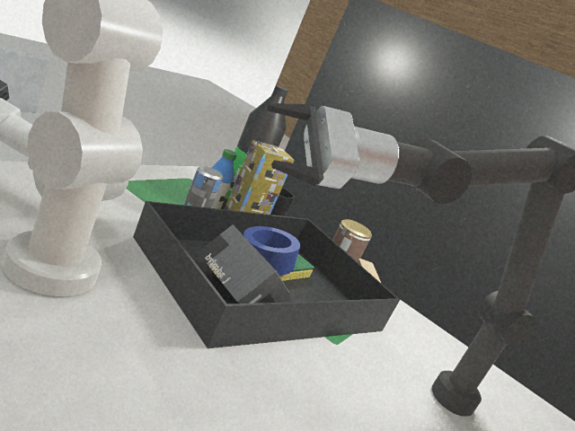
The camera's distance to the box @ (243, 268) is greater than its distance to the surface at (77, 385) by 24.5 cm.
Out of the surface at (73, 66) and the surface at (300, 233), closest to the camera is the surface at (73, 66).
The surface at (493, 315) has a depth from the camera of 82.1 cm.
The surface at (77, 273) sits 72.3 cm from the camera.
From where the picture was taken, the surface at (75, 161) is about 63.7 cm away.
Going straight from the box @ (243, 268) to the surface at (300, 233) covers 37.2 cm.
